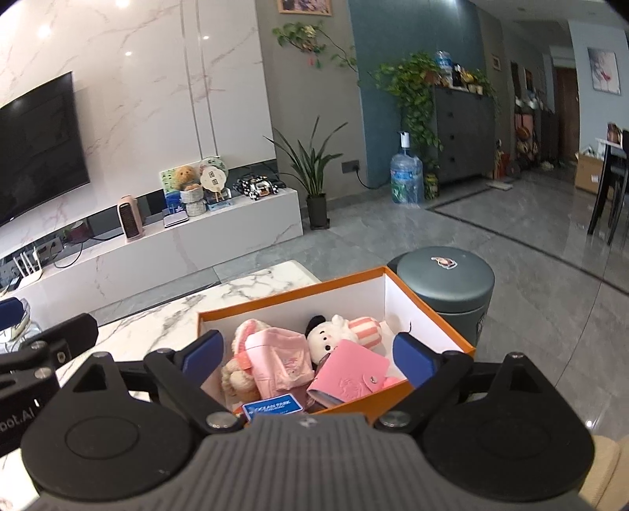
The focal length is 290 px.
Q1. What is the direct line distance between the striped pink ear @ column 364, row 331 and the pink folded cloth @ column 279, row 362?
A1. 13.1 cm

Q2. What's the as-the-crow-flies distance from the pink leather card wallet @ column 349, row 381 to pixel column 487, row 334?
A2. 86.8 cm

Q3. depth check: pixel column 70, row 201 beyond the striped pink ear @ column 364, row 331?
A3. Yes

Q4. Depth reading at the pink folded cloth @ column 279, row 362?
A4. 32.6 cm

